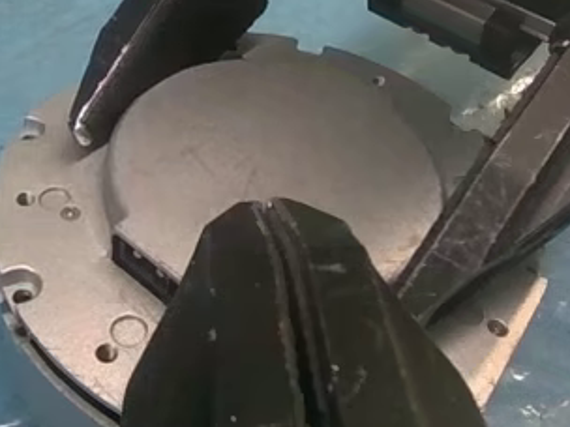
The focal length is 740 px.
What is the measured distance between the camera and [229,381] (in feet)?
0.211

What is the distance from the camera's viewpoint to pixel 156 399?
0.065 m

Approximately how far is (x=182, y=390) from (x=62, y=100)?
83 mm

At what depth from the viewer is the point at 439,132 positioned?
0.135 metres

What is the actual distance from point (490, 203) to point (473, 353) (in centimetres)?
2.3

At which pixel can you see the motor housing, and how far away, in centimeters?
(74, 330), 10.4 centimeters

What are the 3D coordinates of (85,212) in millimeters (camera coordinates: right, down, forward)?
(-32, 0, 117)

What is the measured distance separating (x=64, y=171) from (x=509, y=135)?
0.227 feet

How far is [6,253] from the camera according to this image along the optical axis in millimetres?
110

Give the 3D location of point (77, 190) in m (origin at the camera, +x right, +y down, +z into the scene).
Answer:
(-0.034, -0.004, 0.119)

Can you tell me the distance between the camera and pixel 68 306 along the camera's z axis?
107 millimetres

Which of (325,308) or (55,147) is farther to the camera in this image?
(55,147)

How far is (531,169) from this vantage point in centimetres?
10.5

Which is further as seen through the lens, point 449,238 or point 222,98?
point 222,98

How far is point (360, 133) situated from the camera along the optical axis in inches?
4.96

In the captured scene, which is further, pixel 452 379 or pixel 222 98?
pixel 222 98

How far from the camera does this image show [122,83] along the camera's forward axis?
12.4 cm
